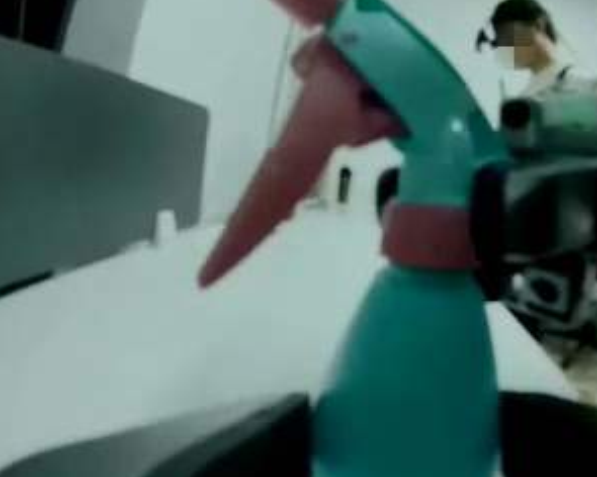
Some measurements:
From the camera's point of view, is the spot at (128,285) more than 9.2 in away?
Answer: yes
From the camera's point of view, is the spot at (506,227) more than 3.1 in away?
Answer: no
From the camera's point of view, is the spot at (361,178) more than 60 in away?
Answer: yes
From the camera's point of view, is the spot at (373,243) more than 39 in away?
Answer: no
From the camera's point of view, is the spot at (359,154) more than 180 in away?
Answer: no
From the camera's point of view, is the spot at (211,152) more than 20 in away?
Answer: yes
